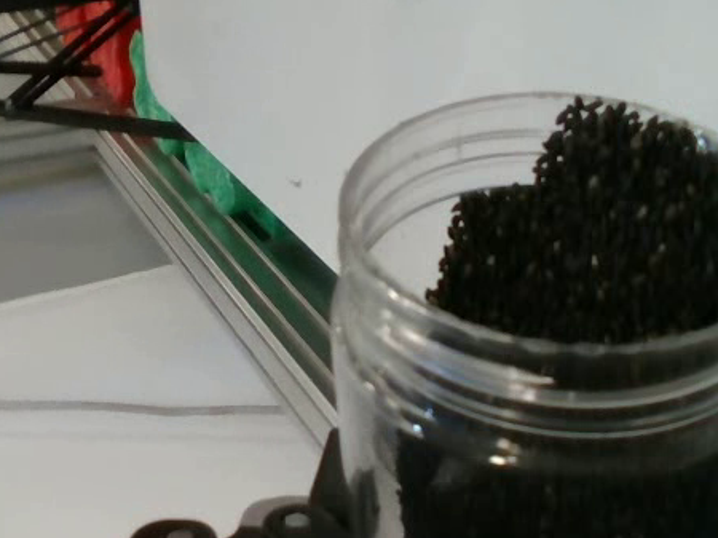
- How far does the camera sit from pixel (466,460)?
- ~0.130 m
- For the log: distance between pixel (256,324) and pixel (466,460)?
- ~0.682 m
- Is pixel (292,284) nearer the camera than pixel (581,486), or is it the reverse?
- pixel (581,486)
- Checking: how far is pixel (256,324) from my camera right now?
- ~0.804 m
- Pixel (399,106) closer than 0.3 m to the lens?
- no
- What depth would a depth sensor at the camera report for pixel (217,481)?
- ~0.739 m
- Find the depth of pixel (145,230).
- ~1.045 m
